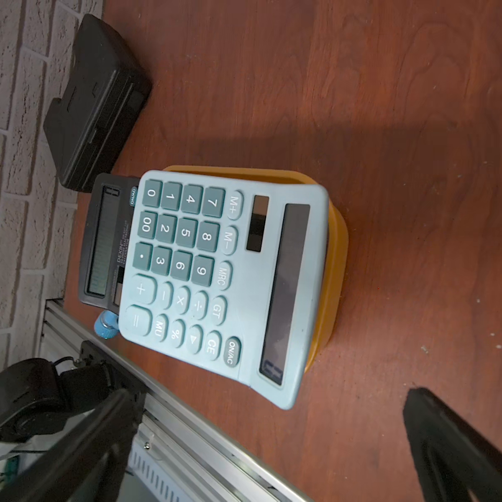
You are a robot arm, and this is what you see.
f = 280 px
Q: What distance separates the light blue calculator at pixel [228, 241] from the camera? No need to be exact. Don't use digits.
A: eight inches
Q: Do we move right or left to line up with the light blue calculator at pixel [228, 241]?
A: left
